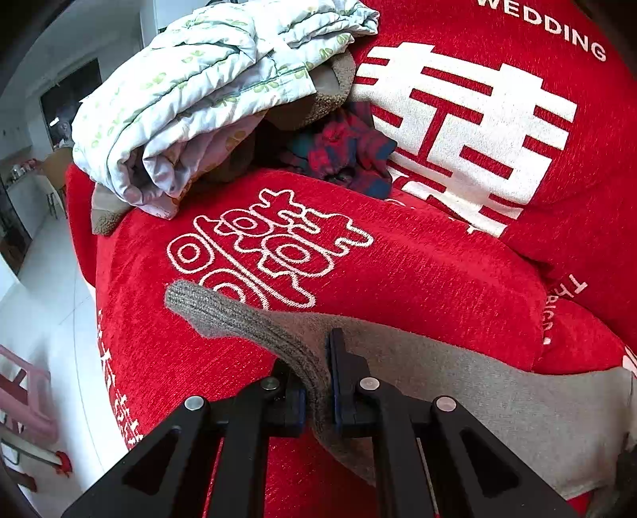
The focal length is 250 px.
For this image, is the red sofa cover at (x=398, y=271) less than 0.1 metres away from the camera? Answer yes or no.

No

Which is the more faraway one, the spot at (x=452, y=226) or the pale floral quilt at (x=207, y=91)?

The spot at (x=452, y=226)

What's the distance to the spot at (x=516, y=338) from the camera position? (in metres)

0.18 metres

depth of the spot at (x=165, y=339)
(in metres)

0.18 metres

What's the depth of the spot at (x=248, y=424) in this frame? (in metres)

0.06 metres

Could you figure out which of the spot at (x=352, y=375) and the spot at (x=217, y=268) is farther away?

The spot at (x=217, y=268)

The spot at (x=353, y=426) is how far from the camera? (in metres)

0.07 metres

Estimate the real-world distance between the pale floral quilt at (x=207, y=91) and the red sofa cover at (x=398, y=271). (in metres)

0.27 metres

